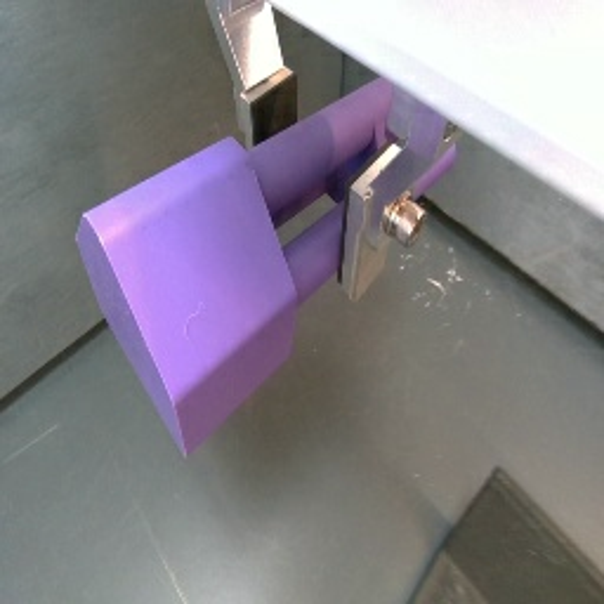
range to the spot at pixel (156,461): 202 mm.
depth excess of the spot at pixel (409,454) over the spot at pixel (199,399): 118 mm.
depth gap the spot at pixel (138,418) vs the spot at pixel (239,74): 88 mm.
